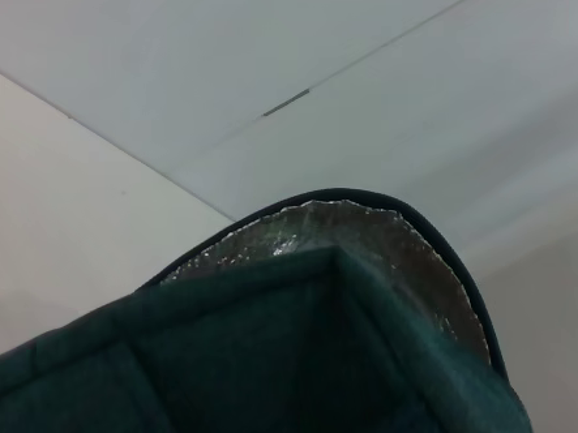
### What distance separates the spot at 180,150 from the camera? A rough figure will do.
about 65cm

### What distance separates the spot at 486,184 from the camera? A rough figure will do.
about 107cm

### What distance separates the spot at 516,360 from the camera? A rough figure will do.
about 159cm

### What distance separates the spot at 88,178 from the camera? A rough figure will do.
about 53cm

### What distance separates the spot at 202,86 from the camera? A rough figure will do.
about 58cm

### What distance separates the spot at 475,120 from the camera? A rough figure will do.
about 85cm

